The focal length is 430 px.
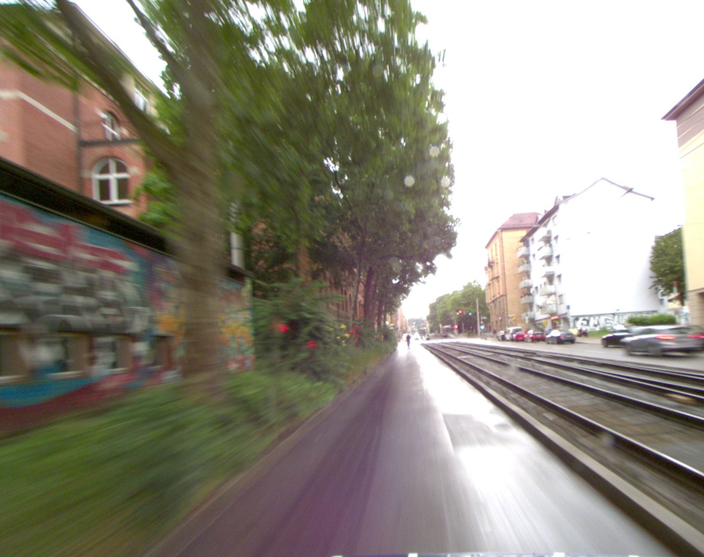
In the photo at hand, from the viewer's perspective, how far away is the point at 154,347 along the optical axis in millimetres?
12410

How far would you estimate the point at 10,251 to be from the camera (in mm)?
8284

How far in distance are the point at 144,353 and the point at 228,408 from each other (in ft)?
19.8

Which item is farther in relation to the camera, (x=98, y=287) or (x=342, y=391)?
(x=342, y=391)

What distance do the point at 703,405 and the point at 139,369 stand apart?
12.1 metres

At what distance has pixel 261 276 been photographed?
23.8 meters

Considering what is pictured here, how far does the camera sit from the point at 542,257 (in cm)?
6325

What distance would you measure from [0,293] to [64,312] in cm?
131

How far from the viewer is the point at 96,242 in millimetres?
10313

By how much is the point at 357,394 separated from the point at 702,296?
2685 centimetres

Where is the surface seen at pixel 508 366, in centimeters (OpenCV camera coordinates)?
(669, 371, 1718)

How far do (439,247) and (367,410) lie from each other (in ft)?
62.1

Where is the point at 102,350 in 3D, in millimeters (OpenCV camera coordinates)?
(-5078, 1578, 9790)

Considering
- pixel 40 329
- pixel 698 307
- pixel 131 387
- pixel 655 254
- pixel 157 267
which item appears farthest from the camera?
pixel 655 254

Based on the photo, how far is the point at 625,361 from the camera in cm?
1484

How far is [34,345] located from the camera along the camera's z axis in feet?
27.4

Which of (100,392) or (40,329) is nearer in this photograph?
(40,329)

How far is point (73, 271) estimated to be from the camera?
31.3 ft

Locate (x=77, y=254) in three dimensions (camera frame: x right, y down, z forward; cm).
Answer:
(-535, -38, 972)

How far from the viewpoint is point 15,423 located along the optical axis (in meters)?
7.76

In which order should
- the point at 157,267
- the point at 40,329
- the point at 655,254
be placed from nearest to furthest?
1. the point at 40,329
2. the point at 157,267
3. the point at 655,254

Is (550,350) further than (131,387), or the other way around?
(550,350)

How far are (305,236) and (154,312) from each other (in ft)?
14.5
